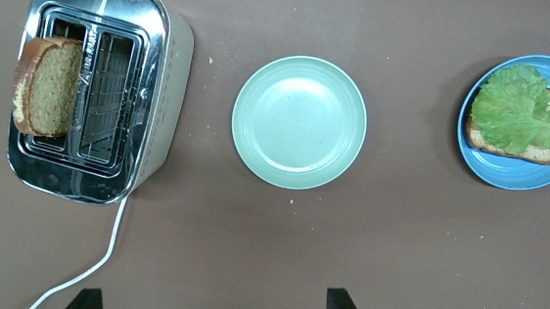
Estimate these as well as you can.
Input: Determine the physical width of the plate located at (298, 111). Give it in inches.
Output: 7.8 inches.
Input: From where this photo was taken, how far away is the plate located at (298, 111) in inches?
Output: 22.7 inches.
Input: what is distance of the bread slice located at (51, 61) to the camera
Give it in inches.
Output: 14.9 inches.
